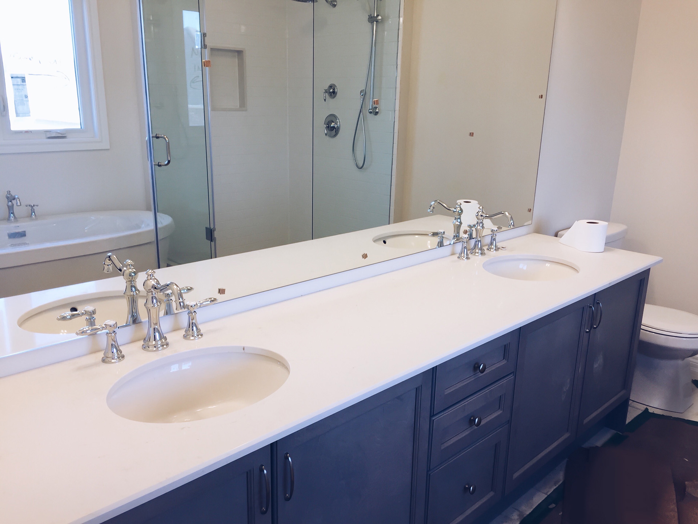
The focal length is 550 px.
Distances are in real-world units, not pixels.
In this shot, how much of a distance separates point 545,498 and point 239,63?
76.7 inches

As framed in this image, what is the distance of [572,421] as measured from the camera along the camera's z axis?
226 cm

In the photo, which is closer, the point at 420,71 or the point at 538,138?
the point at 420,71

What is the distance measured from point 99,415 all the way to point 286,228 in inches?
30.1

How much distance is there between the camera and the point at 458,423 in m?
1.66

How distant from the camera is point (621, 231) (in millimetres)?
3203

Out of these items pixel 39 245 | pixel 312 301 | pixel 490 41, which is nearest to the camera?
pixel 39 245

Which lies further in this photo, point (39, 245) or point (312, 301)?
point (312, 301)

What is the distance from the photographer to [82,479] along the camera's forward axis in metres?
0.96

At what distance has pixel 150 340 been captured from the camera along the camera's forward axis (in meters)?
1.42

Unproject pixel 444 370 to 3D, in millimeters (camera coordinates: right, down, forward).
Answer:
(266, 302, 1533)

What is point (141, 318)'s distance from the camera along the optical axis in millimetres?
1461

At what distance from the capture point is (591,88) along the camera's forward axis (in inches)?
114

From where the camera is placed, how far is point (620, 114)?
3219 millimetres

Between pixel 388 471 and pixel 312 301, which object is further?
pixel 312 301

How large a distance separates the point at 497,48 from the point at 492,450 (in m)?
1.60

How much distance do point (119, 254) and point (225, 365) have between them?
1.29 feet

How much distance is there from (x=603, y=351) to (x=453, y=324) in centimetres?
106

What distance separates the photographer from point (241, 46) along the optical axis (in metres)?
1.45

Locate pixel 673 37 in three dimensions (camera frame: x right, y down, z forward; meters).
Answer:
(1.78, -1.23, 3.02)

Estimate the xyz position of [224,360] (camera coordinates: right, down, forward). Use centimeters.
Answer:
(-33, 26, 147)

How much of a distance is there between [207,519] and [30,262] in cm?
69

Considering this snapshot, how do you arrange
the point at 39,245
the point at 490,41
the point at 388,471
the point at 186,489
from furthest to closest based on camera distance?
the point at 490,41, the point at 388,471, the point at 39,245, the point at 186,489
